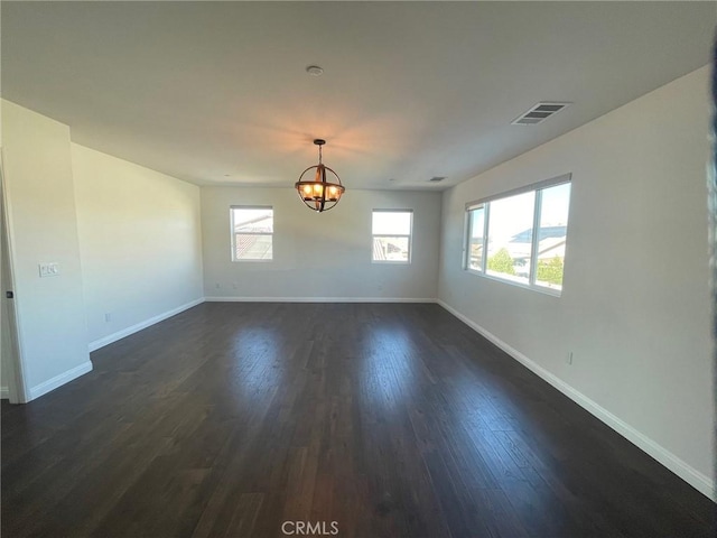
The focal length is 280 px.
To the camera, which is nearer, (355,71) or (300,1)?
(300,1)

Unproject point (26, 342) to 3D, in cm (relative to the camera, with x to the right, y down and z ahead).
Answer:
(-292, 65, 248)

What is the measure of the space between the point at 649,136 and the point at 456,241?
361 cm

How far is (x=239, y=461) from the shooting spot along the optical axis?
190 centimetres

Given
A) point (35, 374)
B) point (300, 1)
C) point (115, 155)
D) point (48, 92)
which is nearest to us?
point (300, 1)

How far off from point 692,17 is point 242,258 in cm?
665

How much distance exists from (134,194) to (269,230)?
2.49 metres

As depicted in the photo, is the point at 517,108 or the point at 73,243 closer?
the point at 517,108

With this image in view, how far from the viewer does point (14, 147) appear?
2371 mm

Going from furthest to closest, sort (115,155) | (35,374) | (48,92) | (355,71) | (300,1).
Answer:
(115,155)
(35,374)
(48,92)
(355,71)
(300,1)

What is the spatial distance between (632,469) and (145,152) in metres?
5.69

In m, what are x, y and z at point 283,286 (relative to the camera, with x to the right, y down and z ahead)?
(-1.70, 0.40, 6.46)

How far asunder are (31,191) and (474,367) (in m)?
4.74

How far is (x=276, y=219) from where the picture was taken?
6273mm

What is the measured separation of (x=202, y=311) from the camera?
18.5 ft

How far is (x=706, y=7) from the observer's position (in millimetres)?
1257

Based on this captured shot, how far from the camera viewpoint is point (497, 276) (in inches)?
166

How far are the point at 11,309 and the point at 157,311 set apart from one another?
8.44ft

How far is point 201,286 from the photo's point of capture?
6.29 metres

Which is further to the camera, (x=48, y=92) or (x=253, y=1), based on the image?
(x=48, y=92)

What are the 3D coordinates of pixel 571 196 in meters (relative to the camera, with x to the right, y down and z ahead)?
(2.08, -0.70, 2.75)

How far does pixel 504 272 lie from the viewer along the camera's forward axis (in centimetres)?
407

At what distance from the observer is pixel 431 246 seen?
6535mm
